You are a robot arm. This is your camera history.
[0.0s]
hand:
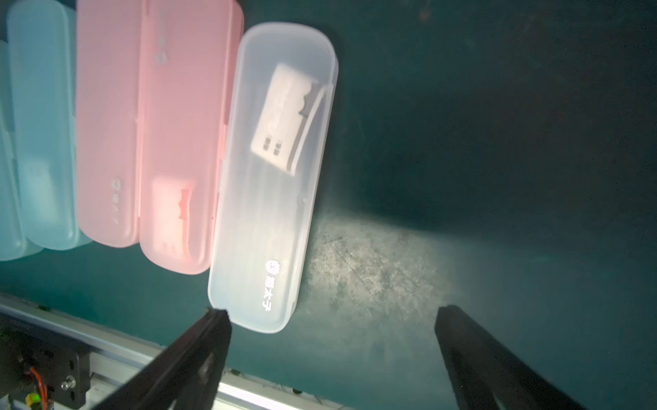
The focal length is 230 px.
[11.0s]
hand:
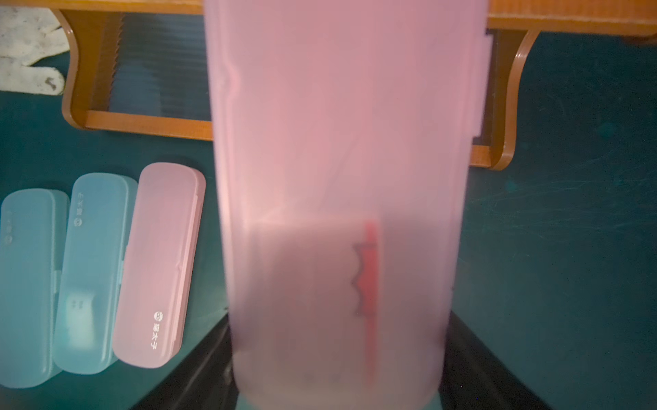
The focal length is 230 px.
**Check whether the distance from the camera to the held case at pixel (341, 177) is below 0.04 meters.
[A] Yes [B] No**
[B] No

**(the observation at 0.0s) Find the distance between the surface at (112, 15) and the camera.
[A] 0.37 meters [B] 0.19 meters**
[B] 0.19 meters

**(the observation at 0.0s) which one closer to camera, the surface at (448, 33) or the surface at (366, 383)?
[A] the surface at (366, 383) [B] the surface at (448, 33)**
[B] the surface at (448, 33)

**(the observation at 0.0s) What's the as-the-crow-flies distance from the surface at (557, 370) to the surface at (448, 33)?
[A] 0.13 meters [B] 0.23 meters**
[B] 0.23 meters

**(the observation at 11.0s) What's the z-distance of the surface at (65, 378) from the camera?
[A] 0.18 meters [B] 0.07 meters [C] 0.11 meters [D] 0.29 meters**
[D] 0.29 meters

